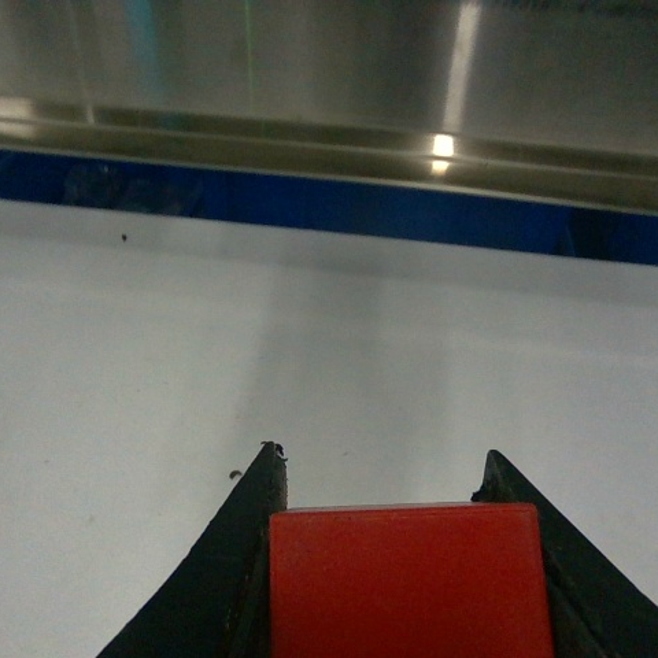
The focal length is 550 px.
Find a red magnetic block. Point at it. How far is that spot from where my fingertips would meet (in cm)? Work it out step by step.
Where the fingertips would meet: pixel (381, 465), depth: about 10.1 cm
Red magnetic block: pixel (442, 581), depth: about 6.6 cm
Forward = object depth - fingertip depth = 6.6 - 10.1 = -3.5 cm
Right of the fingertips: about 0.4 cm
Down from the fingertips: about 0.6 cm
Total distance = sqrt(forward^2 + right^2 + down^2) = sqrt((-3.5)^2 + 0.4^2 + 0.6^2) = 3.6 cm
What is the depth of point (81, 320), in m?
0.355
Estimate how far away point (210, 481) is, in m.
0.291
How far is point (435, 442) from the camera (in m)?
0.304
